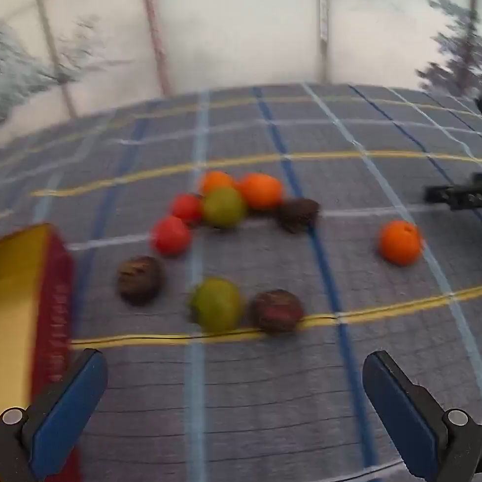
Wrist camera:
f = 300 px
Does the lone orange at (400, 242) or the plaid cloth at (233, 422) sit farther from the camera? The lone orange
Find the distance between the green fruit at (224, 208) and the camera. Around 30.9cm
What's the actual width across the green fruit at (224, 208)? Around 4.7cm
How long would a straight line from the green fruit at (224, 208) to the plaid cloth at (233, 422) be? Around 20.6cm
